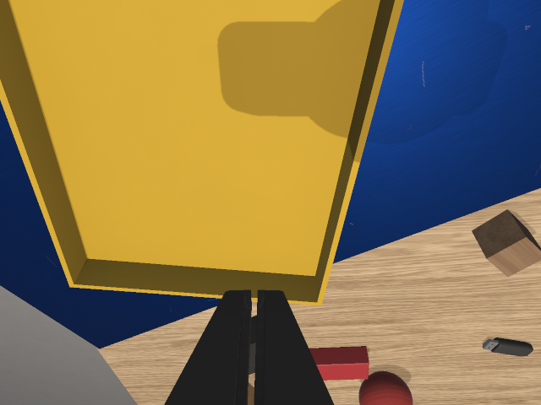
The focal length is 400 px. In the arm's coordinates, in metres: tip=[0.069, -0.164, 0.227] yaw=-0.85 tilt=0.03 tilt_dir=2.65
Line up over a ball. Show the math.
Ball: pixel (385, 390)
Spot straight below the gripper: (271, 58)
Offset right in the picture ≈ 0.119 m
Offset up in the picture ≈ -0.333 m
Picture right, in the arm's axes = (cos(yaw), sin(yaw)) = (cos(-0.85), sin(-0.85)) = (0.660, -0.751)
Picture up, in the arm's axes = (-sin(yaw), cos(yaw)) = (0.751, 0.660)
Move = offset right * picture right + offset up * picture up = 0.119 * (0.660, -0.751) + (-0.333) * (0.751, 0.660) = (-0.172, -0.309) m
New position = tip + move = (0.069, -0.164) + (-0.172, -0.309) = (-0.103, -0.473) m
Distance to move = sqrt((-0.172)^2 + (-0.309)^2) = 0.354 m
Lined up before moving (within 0.02 m)? 0.354 >= 0.02, so no
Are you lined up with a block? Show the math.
Block: pixel (341, 362)
Spot straight below the gripper: (271, 58)
Offset right in the picture ≈ 0.073 m
Offset up in the picture ≈ -0.305 m
Picture right, in the arm's axes = (cos(yaw), sin(yaw)) = (cos(-0.85), sin(-0.85)) = (0.660, -0.751)
Picture up, in the arm's axes = (-sin(yaw), cos(yaw)) = (0.751, 0.660)
Move = offset right * picture right + offset up * picture up = 0.073 * (0.660, -0.751) + (-0.305) * (0.751, 0.660) = (-0.181, -0.256) m
New position = tip + move = (0.069, -0.164) + (-0.181, -0.256) = (-0.112, -0.420) m
Distance to move = sqrt((-0.181)^2 + (-0.256)^2) = 0.314 m
Lined up (within 0.02 m)? 0.314 >= 0.02, so no
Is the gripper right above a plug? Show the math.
Plug: pixel (508, 347)
Spot straight below the gripper: (271, 58)
Offset right in the picture ≈ 0.237 m
Offset up in the picture ≈ -0.282 m
Picture right, in the arm's axes = (cos(yaw), sin(yaw)) = (cos(-0.85), sin(-0.85)) = (0.660, -0.751)
Picture up, in the arm's axes = (-sin(yaw), cos(yaw)) = (0.751, 0.660)
Move = offset right * picture right + offset up * picture up = 0.237 * (0.660, -0.751) + (-0.282) * (0.751, 0.660) = (-0.055, -0.364) m
New position = tip + move = (0.069, -0.164) + (-0.055, -0.364) = (0.014, -0.528) m
Distance to move = sqrt((-0.055)^2 + (-0.364)^2) = 0.368 m
Lined up (within 0.02 m)? 0.368 >= 0.02, so no
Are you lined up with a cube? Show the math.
Cube: pixel (507, 243)
Spot straight below the gripper: (271, 58)
Offset right in the picture ≈ 0.169 m
Offset up in the picture ≈ -0.122 m
Picture right, in the arm's axes = (cos(yaw), sin(yaw)) = (cos(-0.85), sin(-0.85)) = (0.660, -0.751)
Picture up, in the arm's axes = (-sin(yaw), cos(yaw)) = (0.751, 0.660)
Move = offset right * picture right + offset up * picture up = 0.169 * (0.660, -0.751) + (-0.122) * (0.751, 0.660) = (0.020, -0.207) m
New position = tip + move = (0.069, -0.164) + (0.020, -0.207) = (0.089, -0.371) m
Distance to move = sqrt(0.020^2 + (-0.207)^2) = 0.208 m
Lined up (within 0.02 m)? 0.208 >= 0.02, so no
